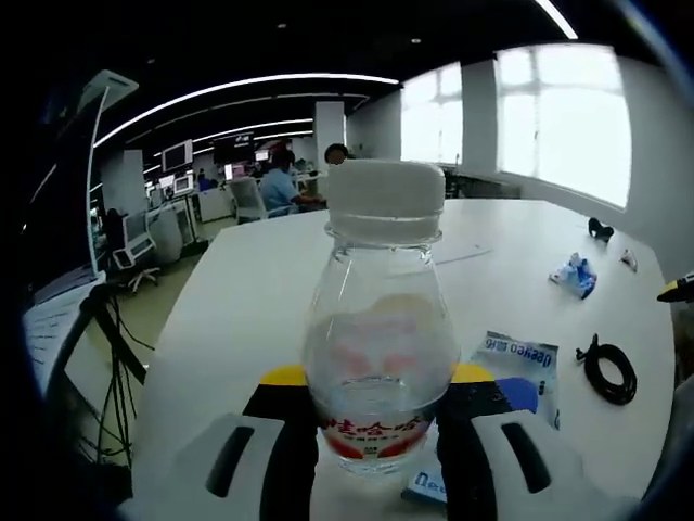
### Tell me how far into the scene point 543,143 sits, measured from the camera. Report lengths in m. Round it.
1.7 m

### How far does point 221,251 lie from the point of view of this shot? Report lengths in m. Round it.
0.6 m

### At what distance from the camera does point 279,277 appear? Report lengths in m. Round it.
0.4 m

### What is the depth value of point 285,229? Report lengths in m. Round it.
0.7 m

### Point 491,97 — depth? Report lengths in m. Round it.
2.0 m

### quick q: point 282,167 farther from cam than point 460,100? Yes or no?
No

